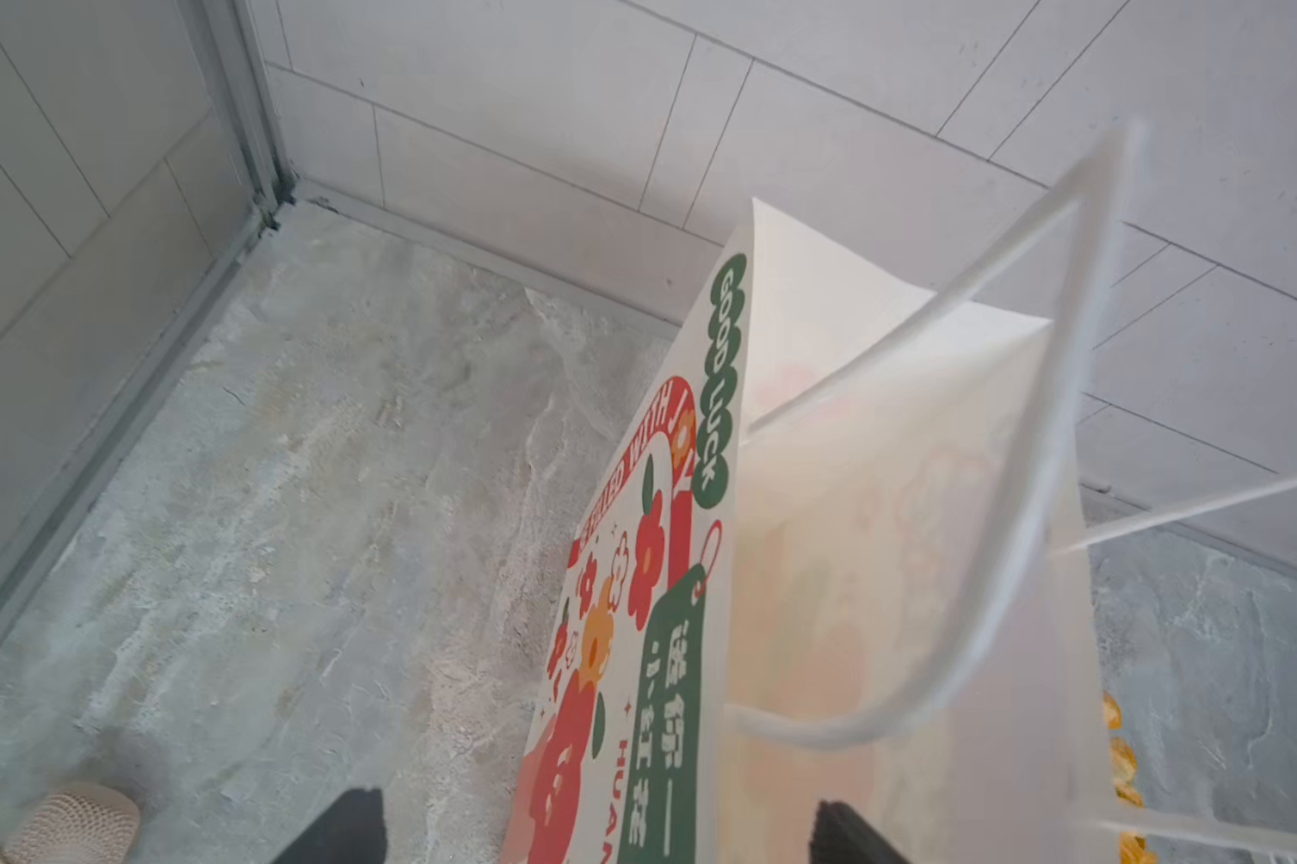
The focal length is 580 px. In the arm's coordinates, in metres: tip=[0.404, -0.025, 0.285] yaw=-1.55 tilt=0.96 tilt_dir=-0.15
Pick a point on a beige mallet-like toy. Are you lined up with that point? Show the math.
Beige mallet-like toy: pixel (52, 850)
Where the gripper would land if lowered vertically: (477, 809)
Offset right in the picture ≈ -0.183 m
Offset up in the picture ≈ -0.013 m
Picture right, in the arm's axes = (cos(yaw), sin(yaw)) = (cos(-1.55), sin(-1.55)) = (0.021, -1.000)
Picture up, in the arm's axes = (-sin(yaw), cos(yaw)) = (1.000, 0.021)
Move = offset right × picture right + offset up × picture up = -0.183 × (0.021, -1.000) + (-0.013) × (1.000, 0.021) = (-0.017, 0.183) m
Target = tip + move = (0.404, -0.025) + (-0.017, 0.183) = (0.387, 0.158) m
Length of the move = √((-0.017)² + 0.183²) = 0.184 m
Lined up (within 0.02 m)? 0.184 ≥ 0.02, so no
